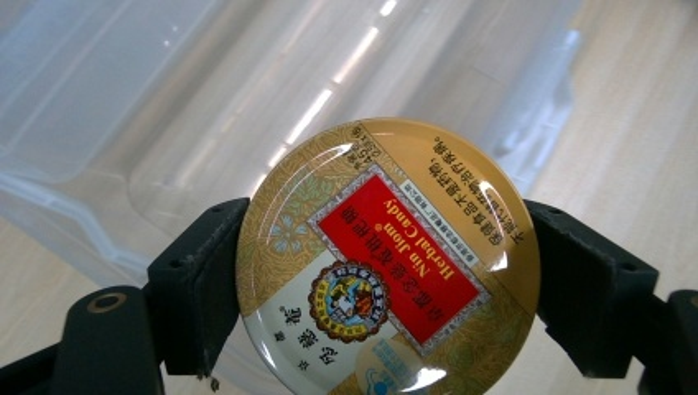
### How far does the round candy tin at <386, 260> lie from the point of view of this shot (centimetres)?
7.7cm

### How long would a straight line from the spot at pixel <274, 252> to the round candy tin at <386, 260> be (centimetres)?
2.4cm

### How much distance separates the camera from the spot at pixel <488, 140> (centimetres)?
24.5cm

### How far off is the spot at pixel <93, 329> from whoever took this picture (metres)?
0.055m

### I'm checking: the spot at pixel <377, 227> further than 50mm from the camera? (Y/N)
Y

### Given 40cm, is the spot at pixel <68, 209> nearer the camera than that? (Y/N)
Y

